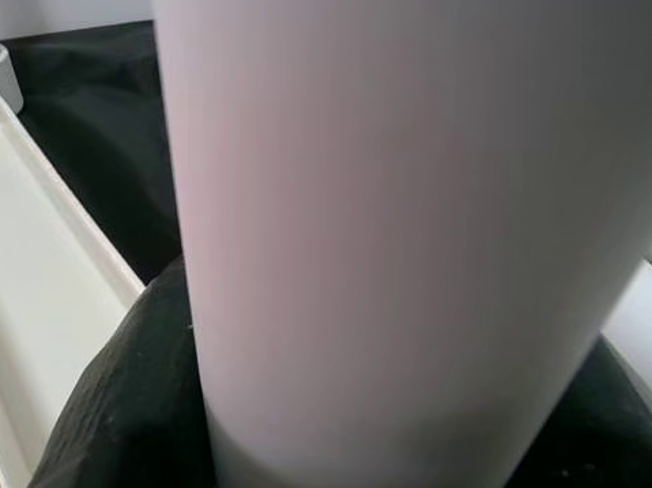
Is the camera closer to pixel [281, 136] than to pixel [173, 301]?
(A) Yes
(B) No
(A)
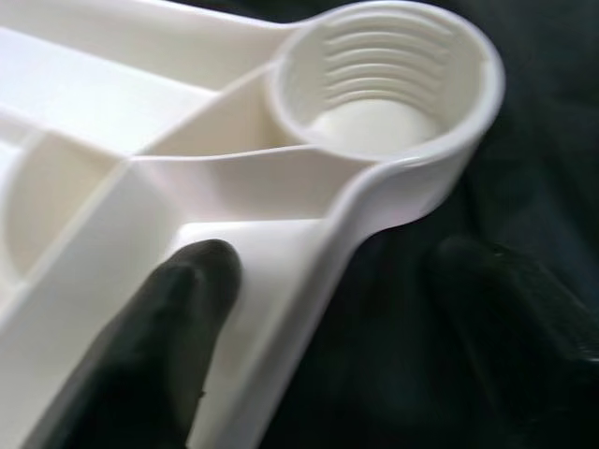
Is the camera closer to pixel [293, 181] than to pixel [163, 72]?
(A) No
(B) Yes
(B)
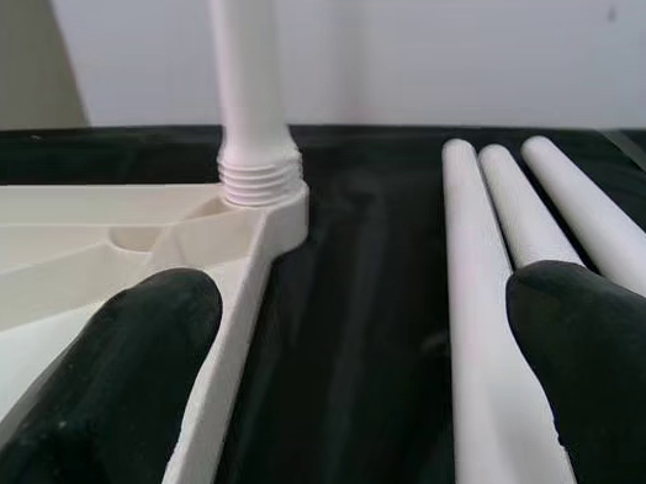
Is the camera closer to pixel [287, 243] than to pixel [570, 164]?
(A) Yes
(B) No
(A)
